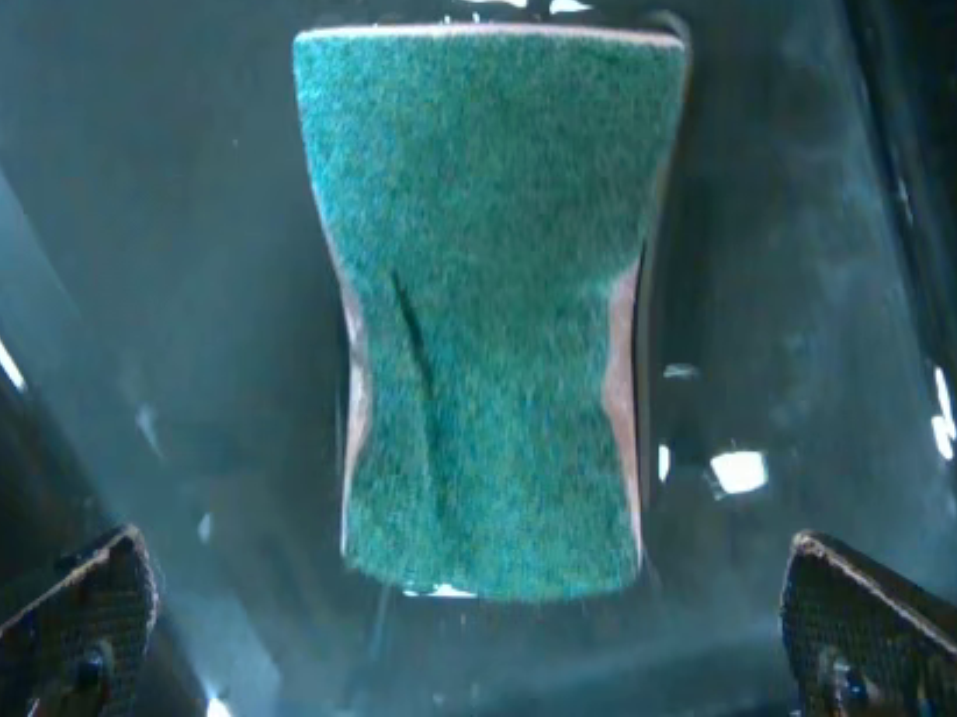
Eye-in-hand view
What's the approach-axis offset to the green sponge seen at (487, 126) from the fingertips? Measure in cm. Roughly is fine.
~3 centimeters
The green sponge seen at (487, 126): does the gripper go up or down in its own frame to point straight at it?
up
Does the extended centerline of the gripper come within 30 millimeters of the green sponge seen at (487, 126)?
no
